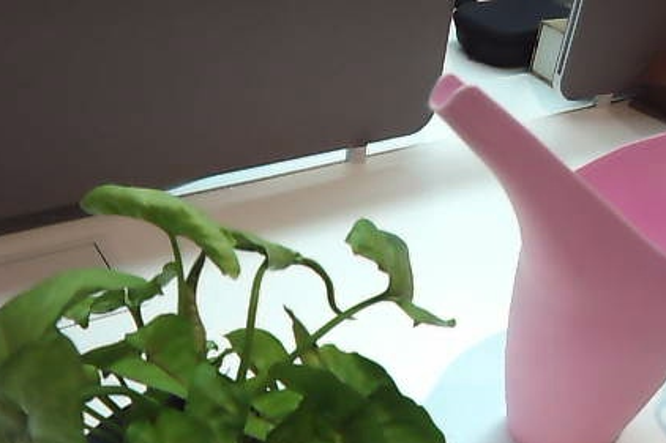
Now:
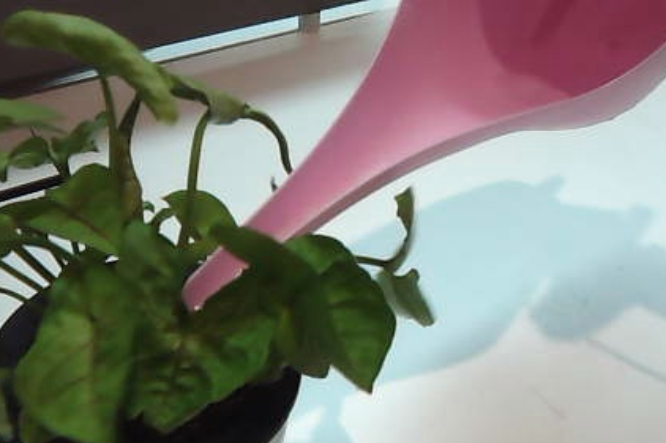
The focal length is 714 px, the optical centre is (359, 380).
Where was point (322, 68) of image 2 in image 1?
[365, 195]
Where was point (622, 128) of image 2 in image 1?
hidden
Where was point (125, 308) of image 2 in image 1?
out of view
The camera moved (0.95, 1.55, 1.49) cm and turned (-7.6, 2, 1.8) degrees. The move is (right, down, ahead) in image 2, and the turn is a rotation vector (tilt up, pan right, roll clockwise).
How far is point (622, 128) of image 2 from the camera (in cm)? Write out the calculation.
Same point in image 1: hidden, so can't triangulate
Estimated depth ~ 71.2 cm
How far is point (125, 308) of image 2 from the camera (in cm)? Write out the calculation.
Same point in image 1: out of view, so can't triangulate
Estimated depth ~ 21.9 cm
